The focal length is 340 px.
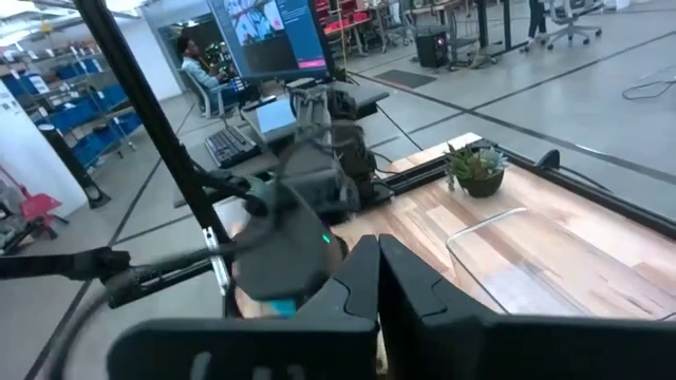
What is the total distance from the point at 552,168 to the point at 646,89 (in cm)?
319.4

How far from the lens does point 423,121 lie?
12.013 ft

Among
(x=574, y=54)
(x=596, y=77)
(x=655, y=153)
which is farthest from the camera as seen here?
(x=574, y=54)

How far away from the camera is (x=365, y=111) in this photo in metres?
1.276

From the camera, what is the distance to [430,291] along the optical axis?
68mm

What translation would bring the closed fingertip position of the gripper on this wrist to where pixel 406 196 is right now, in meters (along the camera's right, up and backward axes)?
(0.153, 0.003, -0.753)

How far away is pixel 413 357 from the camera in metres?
0.065

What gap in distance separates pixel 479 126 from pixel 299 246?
10.955 ft

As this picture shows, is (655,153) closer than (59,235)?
Yes

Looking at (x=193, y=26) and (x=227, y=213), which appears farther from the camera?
(x=193, y=26)

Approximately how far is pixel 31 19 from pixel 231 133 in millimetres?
4752

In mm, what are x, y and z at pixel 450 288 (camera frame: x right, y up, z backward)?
(22, -20, -70)

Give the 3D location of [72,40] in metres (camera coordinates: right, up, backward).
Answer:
(-3.643, 2.038, -4.589)

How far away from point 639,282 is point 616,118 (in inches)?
112.89

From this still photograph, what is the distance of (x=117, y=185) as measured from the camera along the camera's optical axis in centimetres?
466.0

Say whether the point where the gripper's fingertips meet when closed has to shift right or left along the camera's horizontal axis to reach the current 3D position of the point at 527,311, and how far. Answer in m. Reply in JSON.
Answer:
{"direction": "right", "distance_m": 0.263}

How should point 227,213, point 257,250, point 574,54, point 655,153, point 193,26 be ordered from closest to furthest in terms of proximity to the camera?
point 257,250 → point 227,213 → point 655,153 → point 574,54 → point 193,26

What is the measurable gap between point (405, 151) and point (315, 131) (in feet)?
9.343

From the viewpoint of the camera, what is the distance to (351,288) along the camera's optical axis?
0.069m

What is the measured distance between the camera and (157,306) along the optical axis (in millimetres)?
2206

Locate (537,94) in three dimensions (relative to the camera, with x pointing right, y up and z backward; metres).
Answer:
(2.022, 0.994, -3.502)

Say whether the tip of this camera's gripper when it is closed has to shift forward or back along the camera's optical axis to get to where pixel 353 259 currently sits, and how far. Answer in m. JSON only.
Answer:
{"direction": "back", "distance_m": 0.023}

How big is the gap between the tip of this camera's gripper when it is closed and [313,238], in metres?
0.131

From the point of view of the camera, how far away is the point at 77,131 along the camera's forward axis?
15.971ft

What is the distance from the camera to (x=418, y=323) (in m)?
0.060

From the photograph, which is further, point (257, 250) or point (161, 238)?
point (161, 238)

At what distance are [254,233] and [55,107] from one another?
5724 mm
